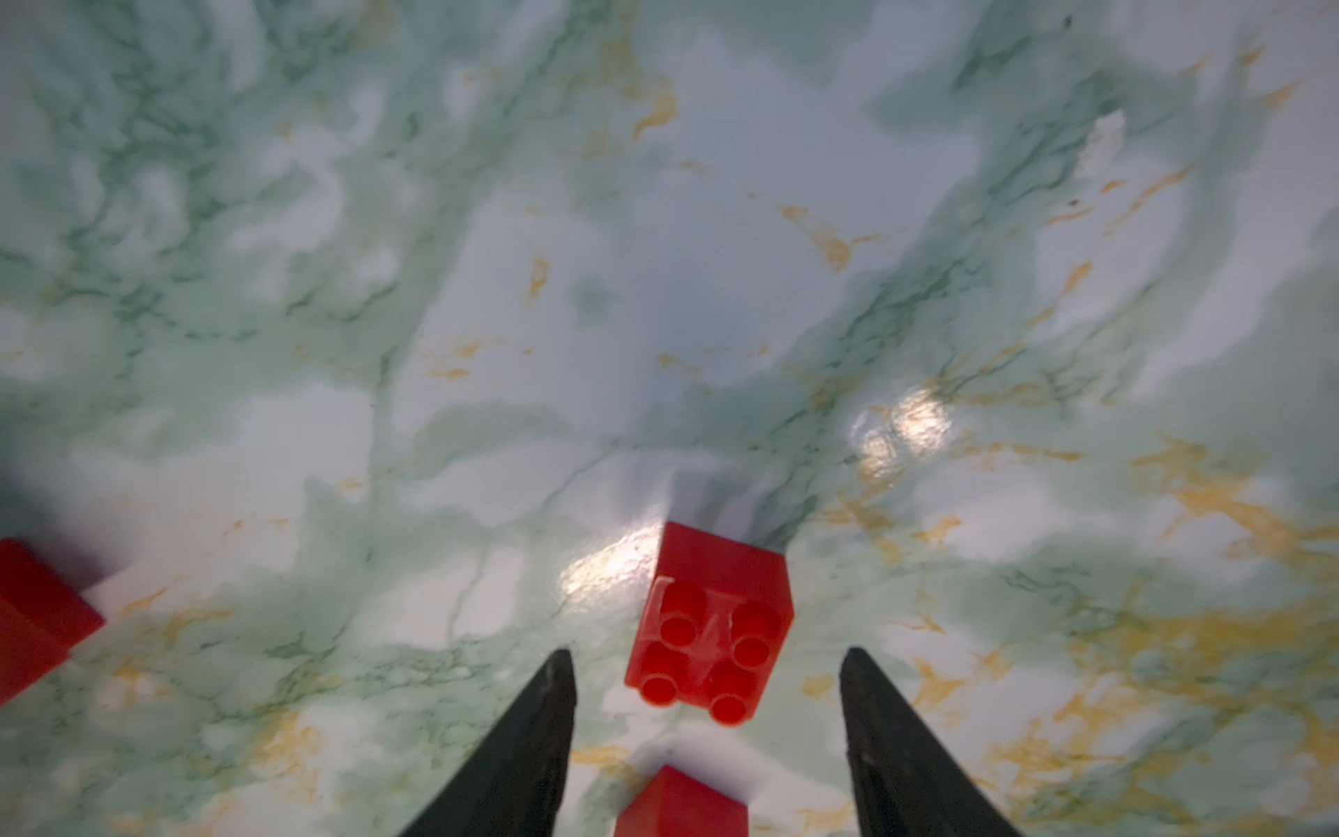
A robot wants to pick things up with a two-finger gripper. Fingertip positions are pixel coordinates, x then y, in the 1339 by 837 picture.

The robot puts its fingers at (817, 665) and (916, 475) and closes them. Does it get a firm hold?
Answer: No

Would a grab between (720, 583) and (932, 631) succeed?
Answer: No

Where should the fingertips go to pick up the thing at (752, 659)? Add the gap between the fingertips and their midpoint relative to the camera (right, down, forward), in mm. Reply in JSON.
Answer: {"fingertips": [[600, 576], [808, 638]], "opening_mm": 53, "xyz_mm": [4, 45, 116]}

